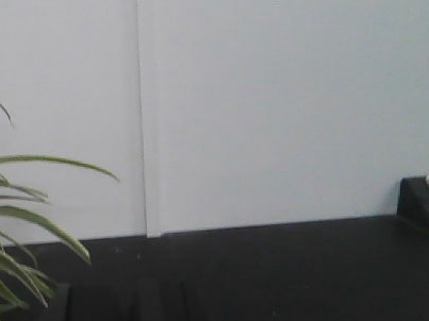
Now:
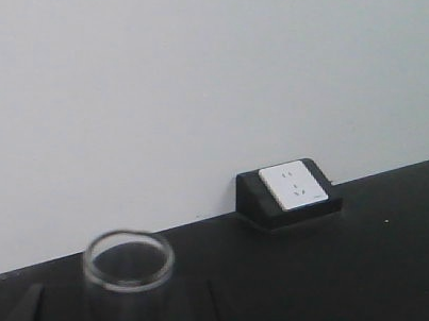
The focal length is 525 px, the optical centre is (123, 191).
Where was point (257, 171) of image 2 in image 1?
[424, 177]
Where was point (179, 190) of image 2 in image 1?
[340, 185]
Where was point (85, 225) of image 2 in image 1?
[246, 203]
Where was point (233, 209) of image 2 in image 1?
[394, 211]
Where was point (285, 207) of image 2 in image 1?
out of view
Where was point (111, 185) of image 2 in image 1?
[275, 170]
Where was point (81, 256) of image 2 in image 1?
[239, 230]
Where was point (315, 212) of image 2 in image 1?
out of view
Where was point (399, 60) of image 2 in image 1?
out of view
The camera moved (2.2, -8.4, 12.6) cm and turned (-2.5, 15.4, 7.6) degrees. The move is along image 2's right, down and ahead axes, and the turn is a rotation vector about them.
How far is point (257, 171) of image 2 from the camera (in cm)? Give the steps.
In image 1: (424, 177)
Lens distortion: small
Without the rotation = (424, 177) rotated by (2.5, -15.4, -7.6) degrees = (254, 130)
Shift in y = 130 - 171 = -41 px
Pixels from centre = 130 - 191 = -61 px
Depth = (focal length * move down - pixels from centre * move ahead) / shift = (525 * (-8.4) - (-61) * 12.6) / (-41) = (-4410 - (-768.6)) / (-41) = -3641.4 / (-41) = 88.8 cm
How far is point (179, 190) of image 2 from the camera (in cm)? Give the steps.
In image 1: (340, 185)
Lens distortion: small
Without the rotation = (340, 185) rotated by (2.5, -15.4, -7.6) degrees = (185, 145)
Shift in y = 145 - 190 = -45 px
Pixels from centre = 145 - 191 = -46 px
Depth = (focal length * move down - pixels from centre * move ahead) / shift = (525 * (-8.4) - (-46) * 12.6) / (-45) = (-4410 - (-579.6)) / (-45) = -3830.4 / (-45) = 85.1 cm
